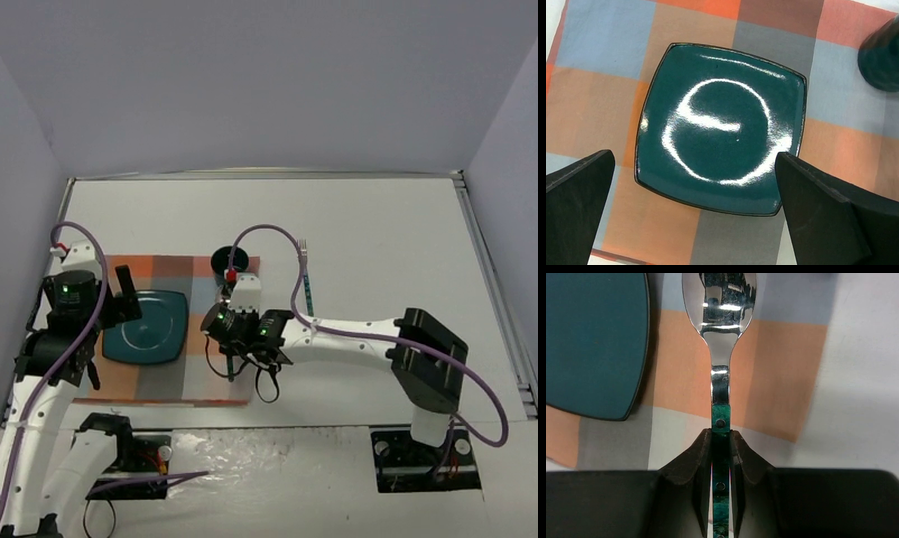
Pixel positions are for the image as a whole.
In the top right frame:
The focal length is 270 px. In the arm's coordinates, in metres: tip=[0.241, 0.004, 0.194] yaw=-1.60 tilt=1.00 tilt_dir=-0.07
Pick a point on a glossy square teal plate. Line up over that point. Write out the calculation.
Glossy square teal plate: at (721, 128)
Where the gripper would land: (691, 157)
Error right in the picture ~ 0.035 m
Error up in the picture ~ 0.033 m
Picture right, in the arm's axes = (cos(yaw), sin(yaw)) = (cos(-1.60), sin(-1.60)) = (-0.029, -1.000)
Picture up, in the arm's axes = (-sin(yaw), cos(yaw)) = (1.000, -0.029)
Move = error right * picture right + error up * picture up = 0.035 * (-0.029, -1.000) + 0.033 * (1.000, -0.029) = (0.032, -0.036) m
New position = tip + move = (0.241, 0.004) + (0.032, -0.036) = (0.273, -0.032) m
Distance to move = sqrt(0.032**2 + (-0.036)**2) = 0.048 m
Lined up before moving (within 0.02 m)? 0.048 >= 0.02, so no
